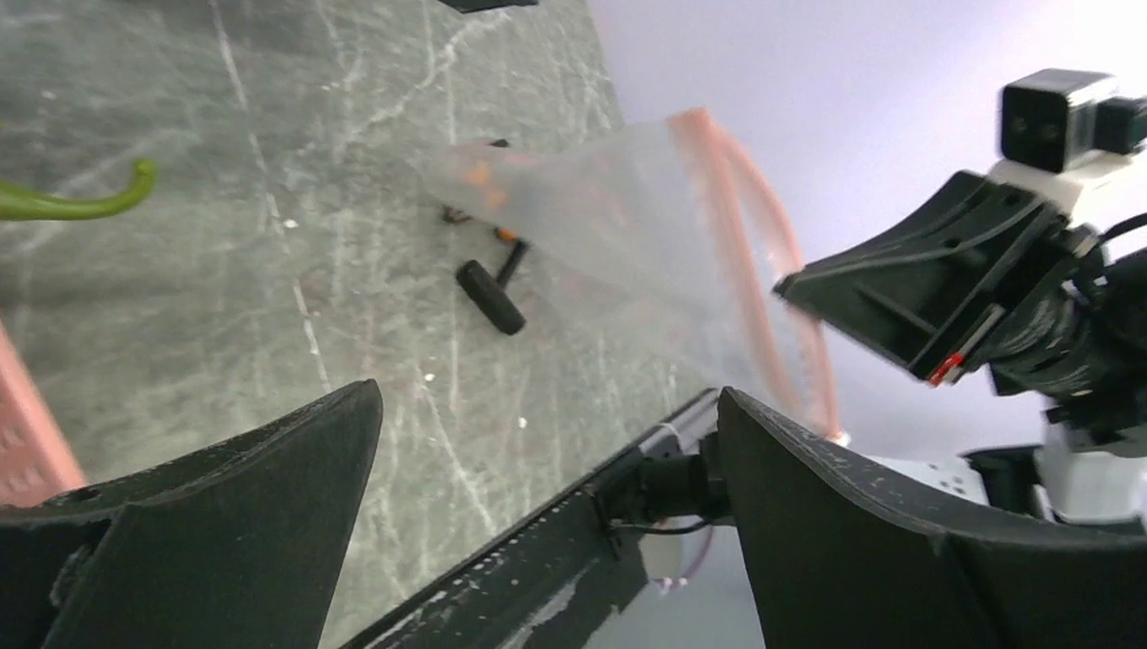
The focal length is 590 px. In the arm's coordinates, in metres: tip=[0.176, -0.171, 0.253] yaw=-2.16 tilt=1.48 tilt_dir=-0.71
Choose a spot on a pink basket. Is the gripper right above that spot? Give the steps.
Pink basket: pixel (41, 473)
Spot straight below the gripper: (146, 511)
Gap right in the picture ~ -0.058 m
Gap up in the picture ~ -0.007 m, ignoring height (the point only appears above the landing spot because of the viewpoint)
Picture right, in the arm's axes = (cos(yaw), sin(yaw)) = (cos(-2.16), sin(-2.16)) = (-0.556, -0.831)
Picture up, in the arm's axes = (-sin(yaw), cos(yaw)) = (0.831, -0.556)
Move = gap right * picture right + gap up * picture up = -0.058 * (-0.556, -0.831) + (-0.007) * (0.831, -0.556) = (0.026, 0.052) m
New position = tip + move = (0.176, -0.171) + (0.026, 0.052) = (0.202, -0.119) m
Distance to move = sqrt(0.026**2 + 0.052**2) = 0.058 m
Lined up (within 0.02 m)? 0.058 >= 0.02, so no
